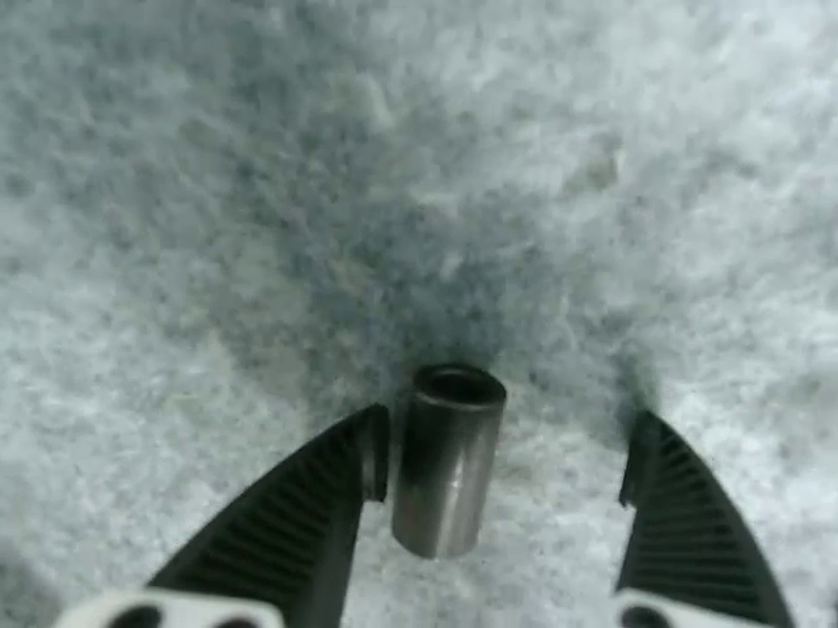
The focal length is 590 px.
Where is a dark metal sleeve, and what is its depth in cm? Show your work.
Position in the image: (448, 458)
Opposite edges: (423, 556), (462, 363)
Span in pixels = √((462 − 423)² + (556 − 363)²) = 197 px
True span ≈ 4.0 cm
Depth = focal length × true span / span in pixels = 590 × 4.0 / 197 = 12.0 cm
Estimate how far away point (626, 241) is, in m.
0.110
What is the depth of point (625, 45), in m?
0.096
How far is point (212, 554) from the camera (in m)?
0.082
